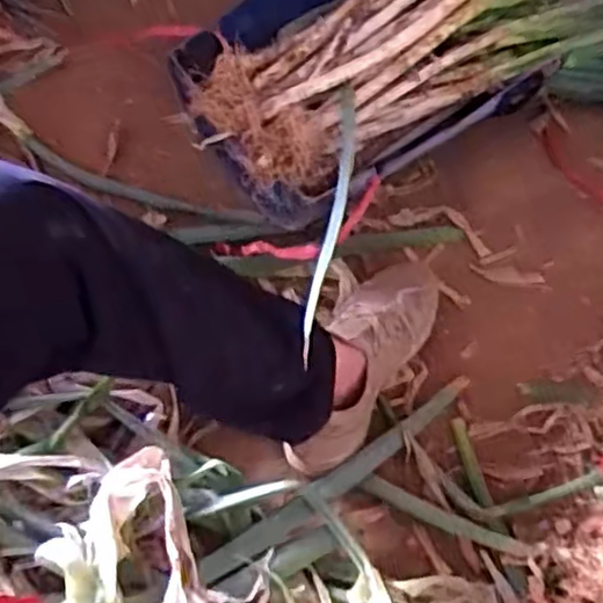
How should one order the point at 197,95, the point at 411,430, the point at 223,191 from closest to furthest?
the point at 411,430 < the point at 197,95 < the point at 223,191

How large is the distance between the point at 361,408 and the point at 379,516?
112mm

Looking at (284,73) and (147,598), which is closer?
(147,598)

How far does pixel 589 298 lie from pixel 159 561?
0.558 m

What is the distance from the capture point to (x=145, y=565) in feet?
2.326

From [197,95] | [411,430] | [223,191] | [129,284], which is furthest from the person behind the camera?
[223,191]

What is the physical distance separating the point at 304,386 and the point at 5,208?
313 mm

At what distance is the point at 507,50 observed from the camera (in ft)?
3.004

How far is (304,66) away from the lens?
0.846 metres

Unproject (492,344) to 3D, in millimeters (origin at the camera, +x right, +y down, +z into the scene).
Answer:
(221, 50, 846)

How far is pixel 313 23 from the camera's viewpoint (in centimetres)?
90.1

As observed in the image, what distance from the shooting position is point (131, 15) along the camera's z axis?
44.61 inches

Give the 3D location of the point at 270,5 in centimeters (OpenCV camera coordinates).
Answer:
(-3.7, -36.6, 91.4)

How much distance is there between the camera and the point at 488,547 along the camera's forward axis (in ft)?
2.344

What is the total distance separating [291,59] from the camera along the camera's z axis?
0.847 metres

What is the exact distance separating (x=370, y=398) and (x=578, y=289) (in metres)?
0.320

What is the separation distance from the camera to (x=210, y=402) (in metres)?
0.664

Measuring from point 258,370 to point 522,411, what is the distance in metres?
0.314

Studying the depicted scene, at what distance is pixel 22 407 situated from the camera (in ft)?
2.447

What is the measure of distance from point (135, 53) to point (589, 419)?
73.0 centimetres

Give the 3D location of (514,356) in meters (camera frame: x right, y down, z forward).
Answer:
(0.244, 0.063, 0.839)

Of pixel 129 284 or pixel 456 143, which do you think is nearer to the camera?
pixel 129 284

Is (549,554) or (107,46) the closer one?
(549,554)
